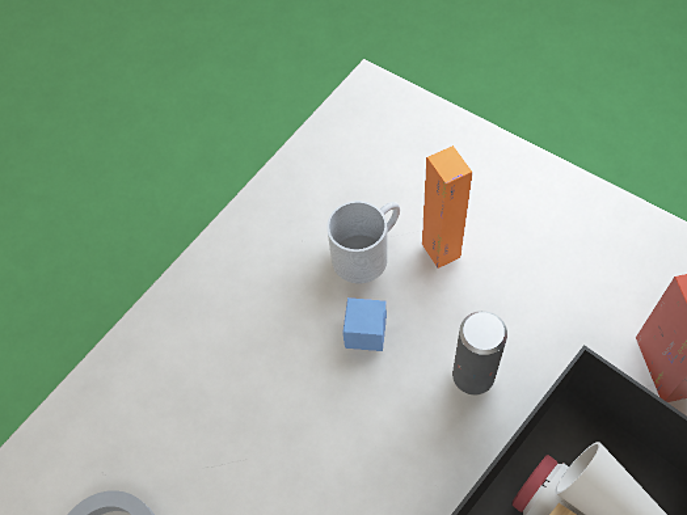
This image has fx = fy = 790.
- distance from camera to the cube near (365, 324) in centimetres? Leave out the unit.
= 96.4
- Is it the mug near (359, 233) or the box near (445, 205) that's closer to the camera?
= box
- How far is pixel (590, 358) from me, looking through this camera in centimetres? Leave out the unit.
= 85.8
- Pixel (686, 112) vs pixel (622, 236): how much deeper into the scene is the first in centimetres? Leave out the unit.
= 95.2
